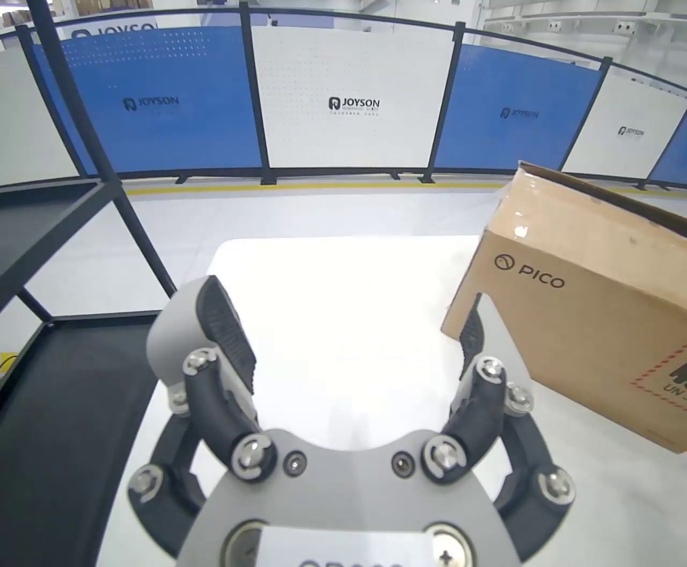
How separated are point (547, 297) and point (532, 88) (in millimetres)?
2899

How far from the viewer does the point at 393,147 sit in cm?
228.9

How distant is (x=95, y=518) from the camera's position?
13.42 inches

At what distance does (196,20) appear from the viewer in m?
1.503

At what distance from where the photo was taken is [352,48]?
68.64 inches

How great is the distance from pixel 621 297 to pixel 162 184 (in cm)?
281.8

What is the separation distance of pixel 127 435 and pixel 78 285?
1.280 m

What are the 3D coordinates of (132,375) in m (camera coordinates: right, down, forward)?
(-0.475, 0.200, 0.533)

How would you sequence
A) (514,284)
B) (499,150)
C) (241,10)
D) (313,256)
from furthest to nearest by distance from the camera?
(499,150) > (241,10) > (313,256) > (514,284)

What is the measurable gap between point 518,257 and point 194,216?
2.072 m

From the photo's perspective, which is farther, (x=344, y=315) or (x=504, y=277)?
(x=344, y=315)

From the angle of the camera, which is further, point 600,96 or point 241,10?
point 600,96

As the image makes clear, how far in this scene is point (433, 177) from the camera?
102.01 inches

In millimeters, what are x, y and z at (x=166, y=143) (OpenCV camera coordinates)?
(-1444, -1102, 1923)

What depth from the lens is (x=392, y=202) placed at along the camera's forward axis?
2.143 meters

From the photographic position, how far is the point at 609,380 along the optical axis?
0.832ft

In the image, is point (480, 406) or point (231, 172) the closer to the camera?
point (480, 406)

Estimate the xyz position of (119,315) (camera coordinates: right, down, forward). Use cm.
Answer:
(-58.8, 8.2, 62.5)

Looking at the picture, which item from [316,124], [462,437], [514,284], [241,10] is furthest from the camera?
[316,124]

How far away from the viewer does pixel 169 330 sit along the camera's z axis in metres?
0.084

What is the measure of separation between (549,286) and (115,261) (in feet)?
6.258

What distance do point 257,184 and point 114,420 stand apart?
7.038ft

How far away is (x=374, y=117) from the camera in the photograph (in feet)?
6.835
